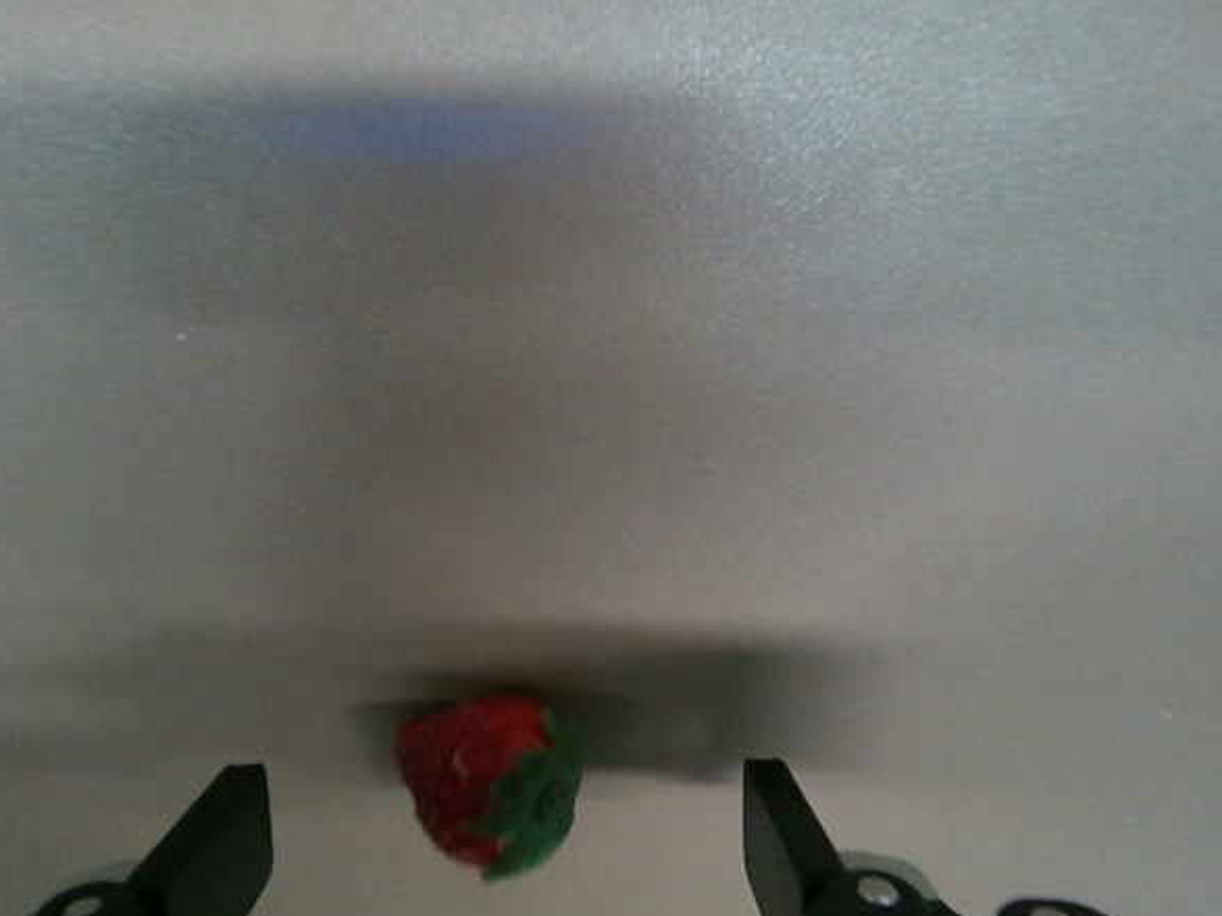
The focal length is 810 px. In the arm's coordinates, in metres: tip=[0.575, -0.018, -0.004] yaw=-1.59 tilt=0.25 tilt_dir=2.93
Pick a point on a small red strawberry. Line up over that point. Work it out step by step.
Small red strawberry: pixel (488, 767)
Going straight down, the gripper lands at: (508, 777)
Offset right in the image ≈ 0.000 m
Offset up in the image ≈ 0.018 m
Image right, in the arm's axes = (cos(yaw), sin(yaw)) = (cos(-1.59), sin(-1.59)) = (-0.019, -1.000)
Image up, in the arm's axes = (-sin(yaw), cos(yaw)) = (1.000, -0.019)
Move = offset right × image right + offset up × image up = 0.000 × (-0.019, -1.000) + 0.018 × (1.000, -0.019) = (0.018, 0.000) m
New position = tip + move = (0.575, -0.018) + (0.018, 0.000) = (0.593, -0.018) m
Distance to move = √(0.018² + 0.000²) = 0.018 m
Already lined up (within 0.02 m)? 0.018 < 0.02, so yes
